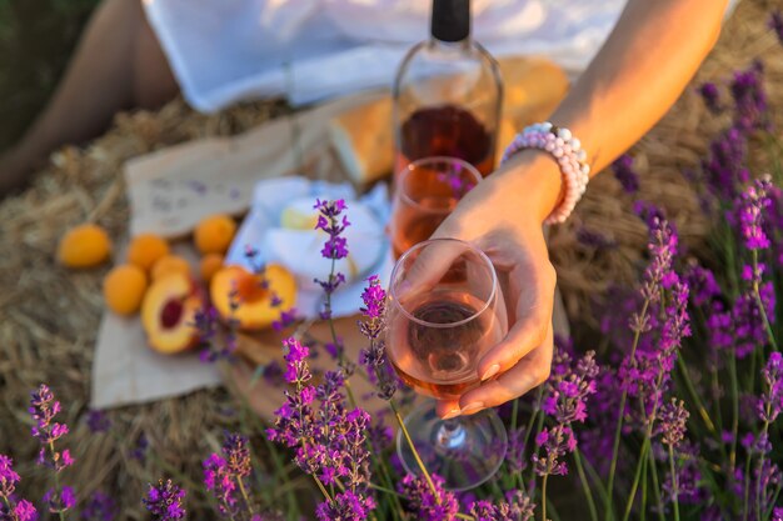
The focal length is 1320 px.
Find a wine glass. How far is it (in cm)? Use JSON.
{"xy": [447, 356], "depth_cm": 79.6}
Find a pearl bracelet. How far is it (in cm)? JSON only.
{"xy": [563, 158], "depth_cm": 92.1}
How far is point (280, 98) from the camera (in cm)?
135.8
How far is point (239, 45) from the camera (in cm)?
131.6
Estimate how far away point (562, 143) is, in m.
0.920
